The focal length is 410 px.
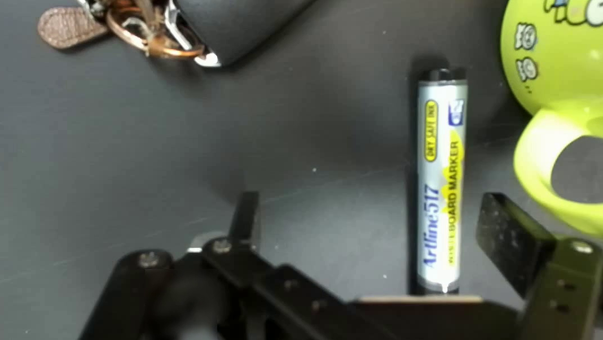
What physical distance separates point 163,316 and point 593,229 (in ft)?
0.40

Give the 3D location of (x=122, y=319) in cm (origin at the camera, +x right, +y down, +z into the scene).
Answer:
(-3.8, 3.1, 8.7)

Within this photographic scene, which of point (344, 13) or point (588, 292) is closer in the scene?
point (588, 292)

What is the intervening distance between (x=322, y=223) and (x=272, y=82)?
6.5 cm

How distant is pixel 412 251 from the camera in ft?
0.63

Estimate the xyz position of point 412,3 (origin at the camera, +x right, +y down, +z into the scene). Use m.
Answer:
(0.045, -0.068, 0.168)

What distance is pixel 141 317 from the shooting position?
0.09 meters

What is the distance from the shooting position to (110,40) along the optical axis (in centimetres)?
15.7

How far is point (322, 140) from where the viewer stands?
0.577 ft

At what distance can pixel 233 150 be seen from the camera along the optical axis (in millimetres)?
172

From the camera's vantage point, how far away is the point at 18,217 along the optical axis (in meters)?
0.17

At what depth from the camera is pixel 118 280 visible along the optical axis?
9.9cm

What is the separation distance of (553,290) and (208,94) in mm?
131

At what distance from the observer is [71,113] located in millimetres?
161

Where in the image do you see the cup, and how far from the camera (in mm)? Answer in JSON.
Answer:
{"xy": [586, 77], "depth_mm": 134}

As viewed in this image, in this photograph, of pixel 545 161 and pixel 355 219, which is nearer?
pixel 545 161

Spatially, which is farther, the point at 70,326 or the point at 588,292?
the point at 70,326

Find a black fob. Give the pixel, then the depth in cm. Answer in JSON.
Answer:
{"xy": [262, 2], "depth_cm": 14.9}

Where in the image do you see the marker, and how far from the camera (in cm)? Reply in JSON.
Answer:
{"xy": [442, 180], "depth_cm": 16.7}

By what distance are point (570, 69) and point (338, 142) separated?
86 mm
